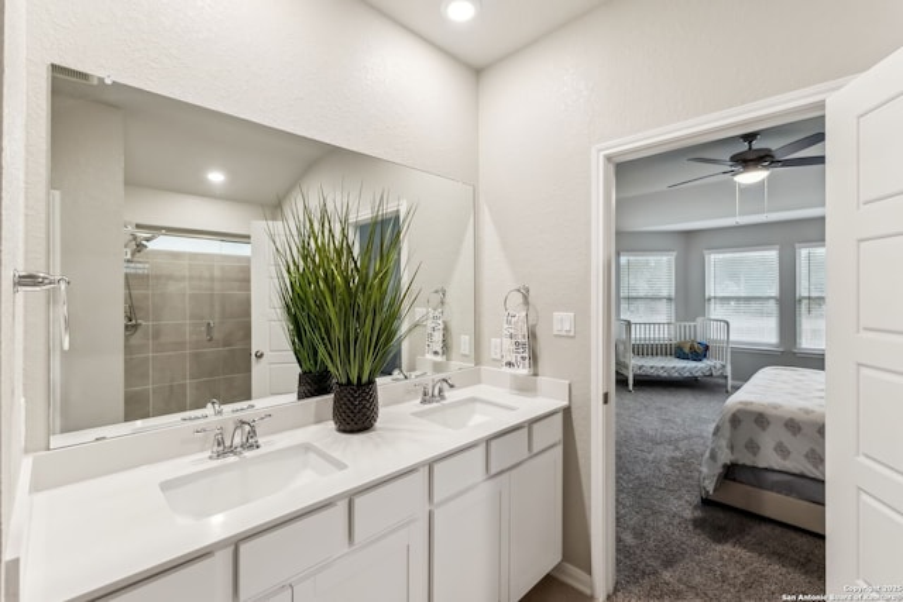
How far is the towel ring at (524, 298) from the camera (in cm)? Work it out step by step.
Edge pixels: (503, 301), (529, 301)
Physical size ≈ 13.8 cm
Size in the image = 529 - 503 = 26 px
Focal length ≈ 410 px
Distance = focal length · physical size / size in the image = 410 · 13.8 / 26 = 217.6 cm
